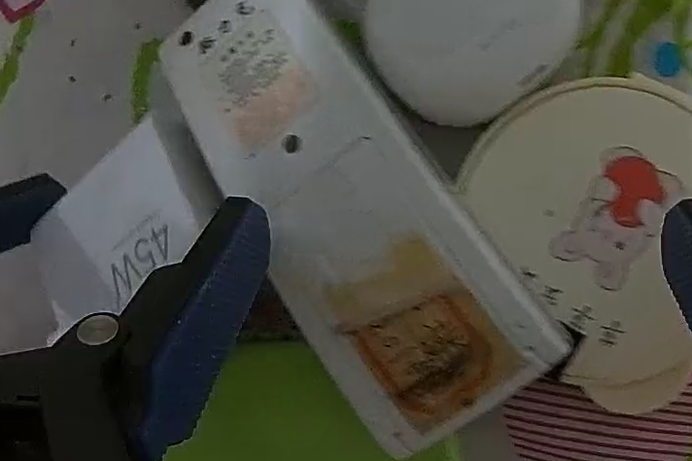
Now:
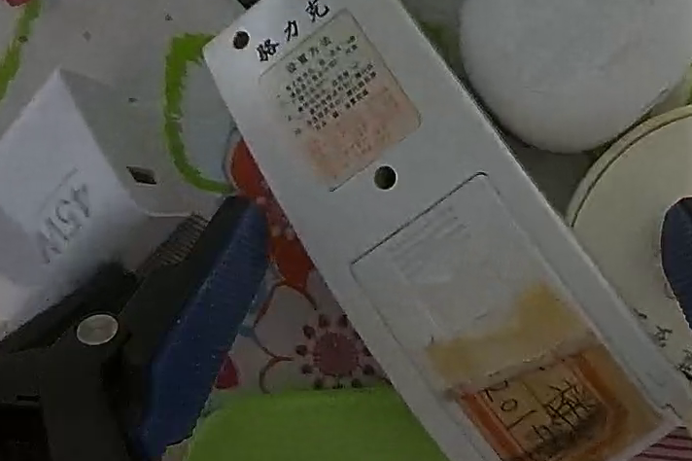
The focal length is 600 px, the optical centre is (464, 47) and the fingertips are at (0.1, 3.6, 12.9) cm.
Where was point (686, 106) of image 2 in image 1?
[569, 82]
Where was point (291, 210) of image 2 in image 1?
[220, 178]
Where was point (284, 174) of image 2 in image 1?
[215, 146]
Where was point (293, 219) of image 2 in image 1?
[222, 185]
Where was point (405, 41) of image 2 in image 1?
[310, 30]
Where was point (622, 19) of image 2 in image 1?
[501, 4]
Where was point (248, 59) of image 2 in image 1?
[191, 54]
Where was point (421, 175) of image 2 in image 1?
[319, 140]
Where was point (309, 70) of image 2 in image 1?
[236, 59]
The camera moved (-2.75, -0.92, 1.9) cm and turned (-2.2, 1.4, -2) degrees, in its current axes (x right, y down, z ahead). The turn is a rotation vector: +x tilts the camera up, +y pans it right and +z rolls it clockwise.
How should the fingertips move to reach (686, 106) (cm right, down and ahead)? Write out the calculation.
Match in image 1: (569, 82)
Lens distortion: too large to triangulate
Estimated depth: about 12.5 cm
Right of the camera: about 4.9 cm
Down from the camera: about 1.3 cm
Offset = (right, down, depth) - fingertips = (4.9, 1.3, 12.5) - (0.1, 3.6, 12.9) = (4.8, -2.3, -0.4) cm
Between the fingers? no
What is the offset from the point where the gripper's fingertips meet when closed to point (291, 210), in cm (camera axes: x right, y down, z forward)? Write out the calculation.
Match in image 1: (220, 178)
Lens distortion: too large to triangulate
Estimated depth: about 11.2 cm
Right of the camera: about -3.4 cm
Down from the camera: about 3.2 cm
Offset = (right, down, depth) - fingertips = (-3.4, 3.2, 11.2) - (0.1, 3.6, 12.9) = (-3.5, -0.4, -1.7) cm
Between the fingers? maybe
